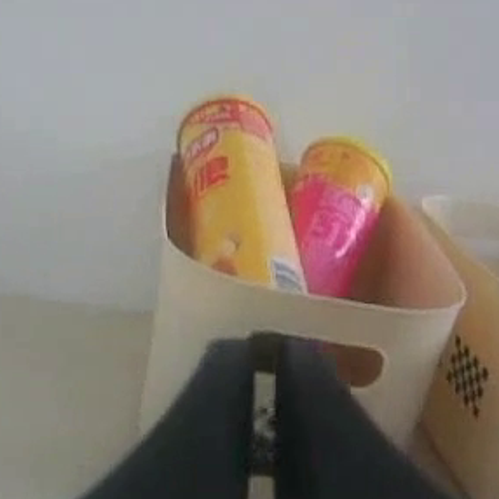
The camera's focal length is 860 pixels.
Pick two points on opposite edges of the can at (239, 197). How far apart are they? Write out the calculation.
Actual size ≈ 6.1 cm
Edge pixels: (190, 208), (282, 189)
Size in pixels = √((282 - 190)² + (208 - 189)²) = 94 px
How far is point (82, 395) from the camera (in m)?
0.57
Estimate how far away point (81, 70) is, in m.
0.61
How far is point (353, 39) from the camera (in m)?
0.62
